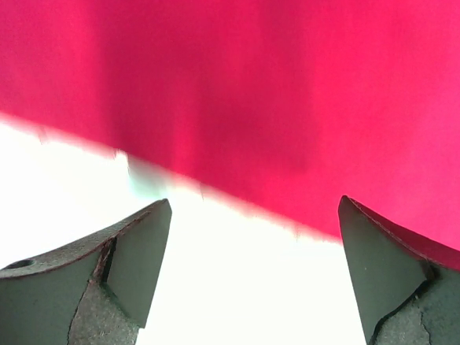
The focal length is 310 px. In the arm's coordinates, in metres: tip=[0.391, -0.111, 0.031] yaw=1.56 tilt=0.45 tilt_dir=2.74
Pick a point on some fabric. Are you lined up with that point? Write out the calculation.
Fabric: at (294, 94)
Spot straight below the gripper: (247, 189)
Offset right in the picture ≈ 0.022 m
Offset up in the picture ≈ 0.050 m
Picture right, in the arm's axes = (cos(yaw), sin(yaw)) = (cos(1.56), sin(1.56)) = (0.011, 1.000)
Picture up, in the arm's axes = (-sin(yaw), cos(yaw)) = (-1.000, 0.011)
Move = offset right * picture right + offset up * picture up = 0.022 * (0.011, 1.000) + 0.050 * (-1.000, 0.011) = (-0.050, 0.023) m
Target = tip + move = (0.391, -0.111) + (-0.050, 0.023) = (0.341, -0.088) m
Length of the move = sqrt((-0.050)^2 + 0.023^2) = 0.055 m
Lined up (within 0.02 m)? 0.055 >= 0.02, so no
